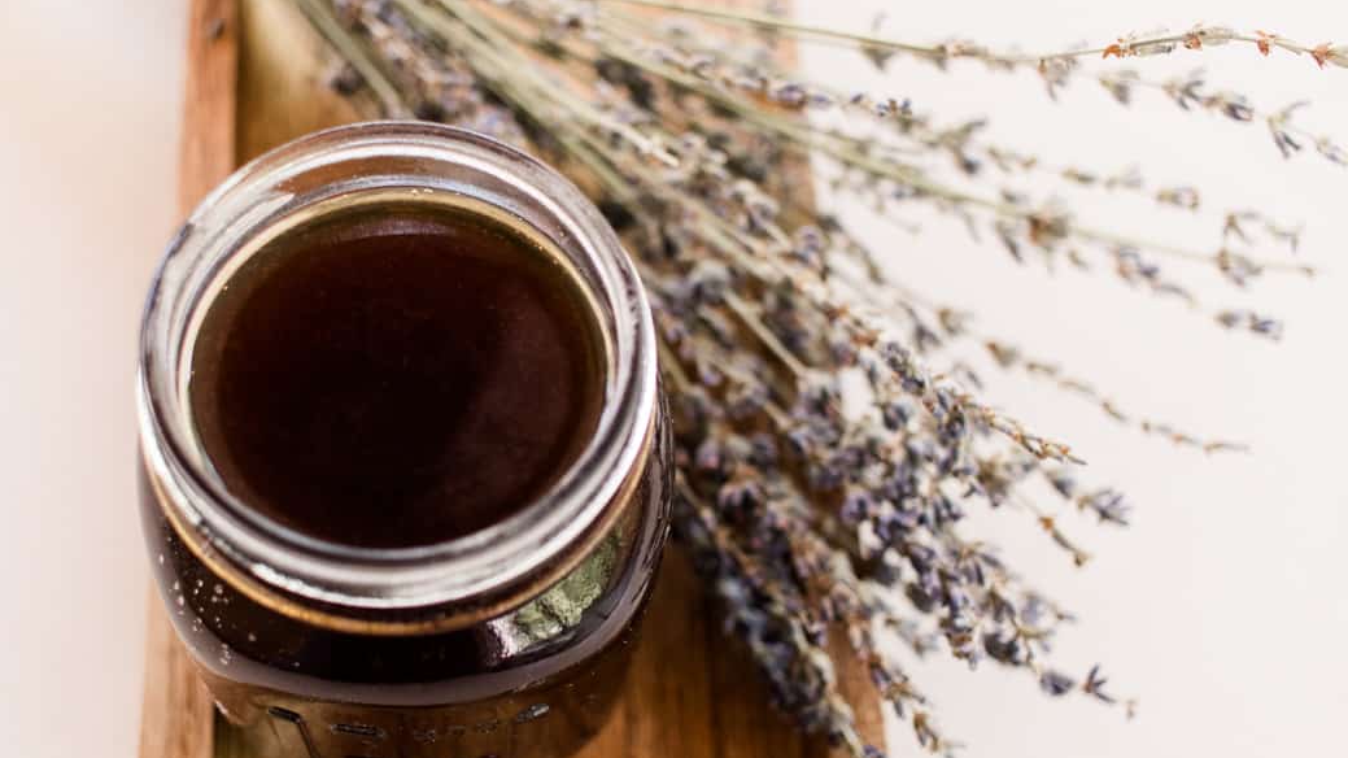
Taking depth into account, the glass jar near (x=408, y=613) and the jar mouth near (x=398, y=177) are 8 centimetres apart.
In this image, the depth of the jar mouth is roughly 37 centimetres.
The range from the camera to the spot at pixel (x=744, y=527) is 42 centimetres.
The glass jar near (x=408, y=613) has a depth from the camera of 34 centimetres.
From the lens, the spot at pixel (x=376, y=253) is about 37 centimetres away.
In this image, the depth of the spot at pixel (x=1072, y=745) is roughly 49 centimetres.
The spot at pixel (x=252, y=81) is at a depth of 47 centimetres.
